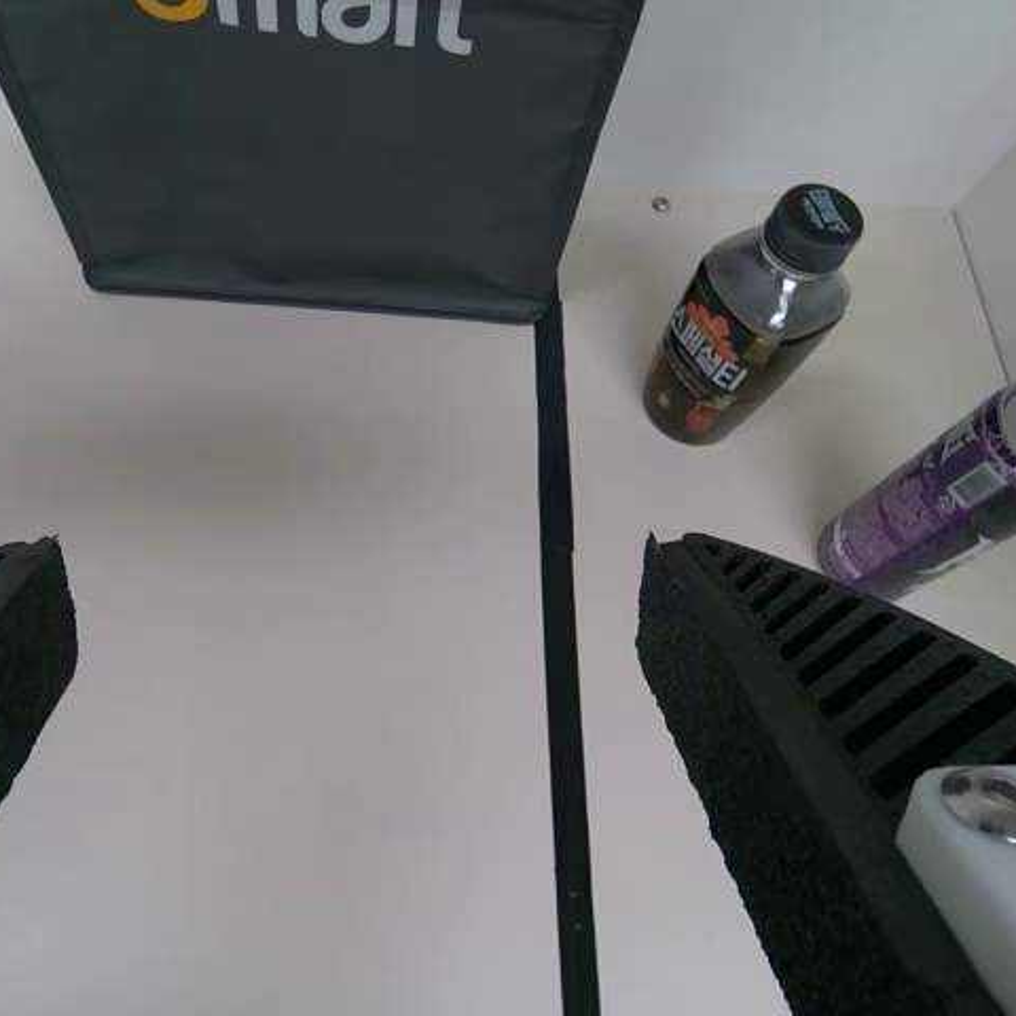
### How wide is the bottle at (750, 318) where the fingers would close on it? Tell me briefly.
That'd be about 2.9 inches.

### Figure out the length of the bottle at (750, 318). Tell me briefly.
6.6 inches, roughly.

### So how far away from us is the bottle at (750, 318) in this picture? Tell me briefly.
Depth: 16.1 inches.

### Tell me the distance from the viewpoint to the purple can at (945, 500). Tell me briefly.
Somewhere near 15.1 inches.

